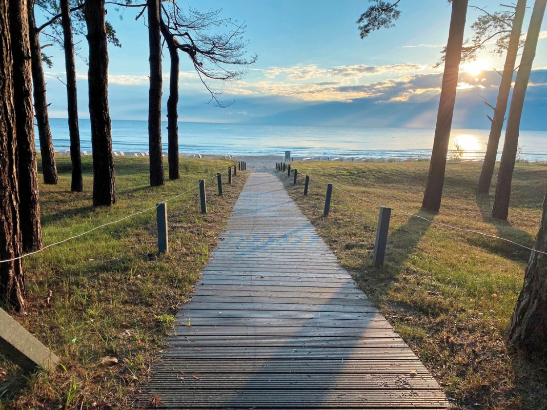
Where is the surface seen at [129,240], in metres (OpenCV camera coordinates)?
(-2.73, 0.68, 6.01)

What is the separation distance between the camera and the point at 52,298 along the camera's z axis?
3.75 m

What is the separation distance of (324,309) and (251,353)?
1238 millimetres

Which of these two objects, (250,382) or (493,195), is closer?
(250,382)

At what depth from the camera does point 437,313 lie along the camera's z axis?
12.6 feet

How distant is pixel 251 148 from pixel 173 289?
72164mm

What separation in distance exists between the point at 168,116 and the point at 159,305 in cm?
1286

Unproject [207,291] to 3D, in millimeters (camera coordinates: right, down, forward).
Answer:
(-876, 1153, 4219)

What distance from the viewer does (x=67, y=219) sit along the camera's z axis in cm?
771

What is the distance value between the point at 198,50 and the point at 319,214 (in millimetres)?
10670

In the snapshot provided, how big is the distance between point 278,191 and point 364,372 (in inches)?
452

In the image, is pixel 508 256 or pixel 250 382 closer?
pixel 250 382

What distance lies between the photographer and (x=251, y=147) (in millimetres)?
76188

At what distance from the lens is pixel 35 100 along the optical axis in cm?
1180

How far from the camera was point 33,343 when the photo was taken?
2.42 m

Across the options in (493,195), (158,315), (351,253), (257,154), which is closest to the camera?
(158,315)

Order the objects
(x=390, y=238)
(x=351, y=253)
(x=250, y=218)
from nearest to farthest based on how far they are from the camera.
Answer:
1. (x=351, y=253)
2. (x=390, y=238)
3. (x=250, y=218)

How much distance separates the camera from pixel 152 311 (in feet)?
11.9

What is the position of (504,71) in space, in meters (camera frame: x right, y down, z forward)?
(11.02, -6.36, 15.06)

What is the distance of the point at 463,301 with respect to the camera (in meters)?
4.13

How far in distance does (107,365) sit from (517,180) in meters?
24.5

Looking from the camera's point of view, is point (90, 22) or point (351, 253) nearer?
point (351, 253)

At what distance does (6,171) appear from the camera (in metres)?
3.09
